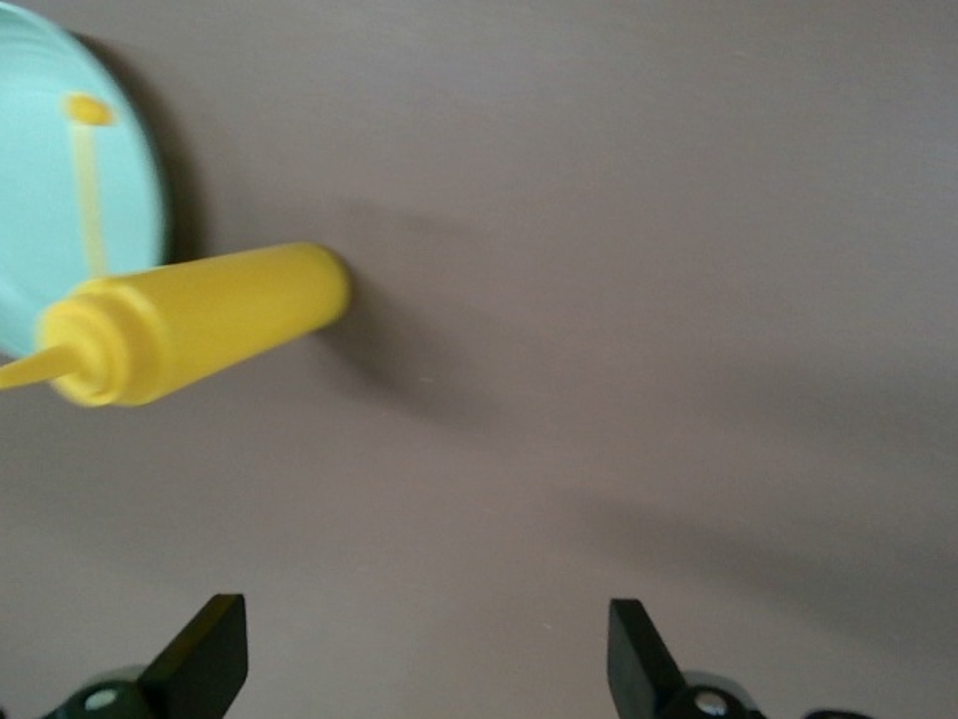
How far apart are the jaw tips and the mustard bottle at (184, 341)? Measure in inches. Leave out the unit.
5.3
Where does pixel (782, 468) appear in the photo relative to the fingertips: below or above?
above
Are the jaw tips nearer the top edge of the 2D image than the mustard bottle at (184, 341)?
no
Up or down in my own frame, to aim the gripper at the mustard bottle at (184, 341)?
up
